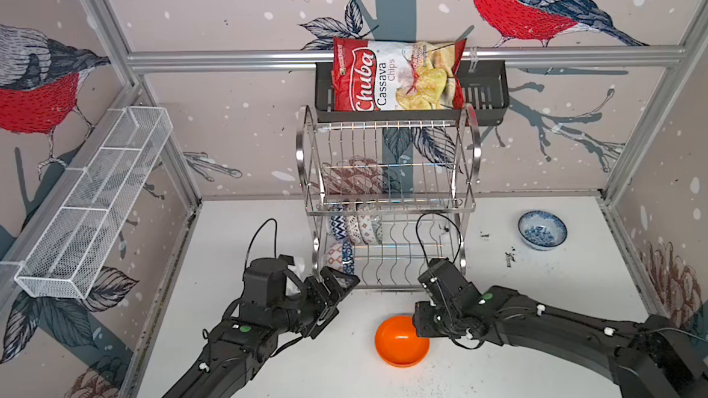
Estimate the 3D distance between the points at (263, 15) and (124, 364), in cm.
81.1
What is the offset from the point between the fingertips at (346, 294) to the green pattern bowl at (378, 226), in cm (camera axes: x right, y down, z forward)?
6.0, -13.4, 27.7
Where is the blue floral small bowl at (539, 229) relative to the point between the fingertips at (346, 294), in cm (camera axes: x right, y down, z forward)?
48.2, -12.7, 31.0
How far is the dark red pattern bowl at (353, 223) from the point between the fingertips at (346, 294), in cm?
21.9
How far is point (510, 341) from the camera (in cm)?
62.4
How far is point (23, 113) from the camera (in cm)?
71.8
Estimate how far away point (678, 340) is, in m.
0.485
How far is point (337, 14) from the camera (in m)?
0.929
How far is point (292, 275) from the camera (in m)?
0.673
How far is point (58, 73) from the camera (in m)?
0.793
